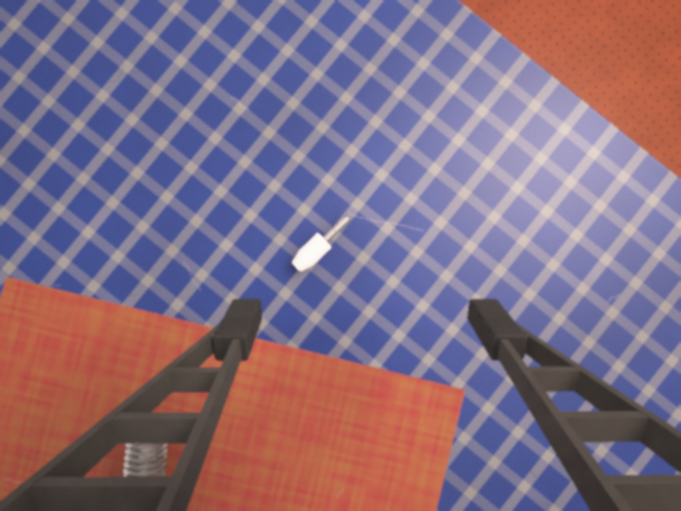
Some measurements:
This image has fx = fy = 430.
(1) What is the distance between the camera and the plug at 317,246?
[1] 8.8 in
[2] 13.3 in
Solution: [1] 8.8 in
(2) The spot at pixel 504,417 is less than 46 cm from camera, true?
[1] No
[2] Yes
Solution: [2] Yes
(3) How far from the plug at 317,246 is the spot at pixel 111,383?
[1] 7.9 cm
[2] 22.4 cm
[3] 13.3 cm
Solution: [3] 13.3 cm
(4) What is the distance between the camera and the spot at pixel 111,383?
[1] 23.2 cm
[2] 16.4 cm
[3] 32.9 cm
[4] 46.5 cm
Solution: [1] 23.2 cm
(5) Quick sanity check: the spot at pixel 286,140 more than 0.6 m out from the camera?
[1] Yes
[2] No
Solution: [2] No
